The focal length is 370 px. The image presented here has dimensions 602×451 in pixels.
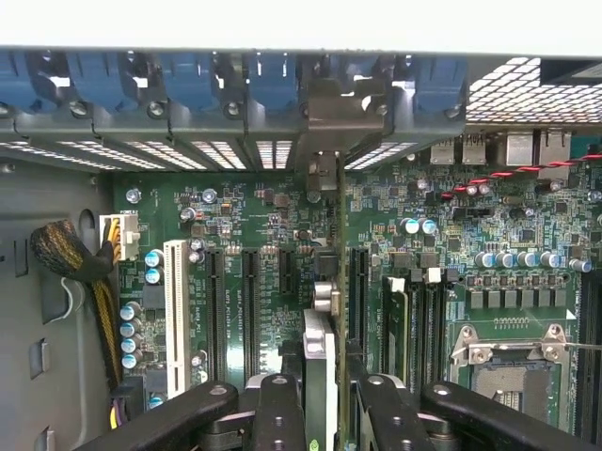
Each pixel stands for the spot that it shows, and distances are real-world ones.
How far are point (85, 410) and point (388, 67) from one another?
0.208 metres

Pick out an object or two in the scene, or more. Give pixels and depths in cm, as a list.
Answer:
- computer case (21, 319): 14.1 cm
- gpu (322, 361): 13.6 cm
- green motherboard (234, 215): 21.1 cm
- processor socket (508, 376): 22.3 cm

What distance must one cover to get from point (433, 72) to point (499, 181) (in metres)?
0.156

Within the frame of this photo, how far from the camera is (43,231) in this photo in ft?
0.465

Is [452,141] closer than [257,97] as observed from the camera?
No

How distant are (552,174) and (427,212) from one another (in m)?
0.065

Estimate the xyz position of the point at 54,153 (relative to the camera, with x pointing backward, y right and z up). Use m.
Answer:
(-0.129, -0.087, 0.027)

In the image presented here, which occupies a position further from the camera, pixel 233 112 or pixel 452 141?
pixel 452 141

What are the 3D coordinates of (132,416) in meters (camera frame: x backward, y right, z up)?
(-0.196, -0.090, -0.100)

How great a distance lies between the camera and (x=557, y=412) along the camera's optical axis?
0.748 ft

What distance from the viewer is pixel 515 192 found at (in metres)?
0.219

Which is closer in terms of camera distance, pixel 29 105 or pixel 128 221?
pixel 29 105

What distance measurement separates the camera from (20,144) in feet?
0.371

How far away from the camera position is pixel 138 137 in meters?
0.109

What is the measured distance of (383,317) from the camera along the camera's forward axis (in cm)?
21.7

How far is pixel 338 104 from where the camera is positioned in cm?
10.1

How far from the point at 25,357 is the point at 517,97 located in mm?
214

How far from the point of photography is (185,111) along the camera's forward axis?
0.329ft
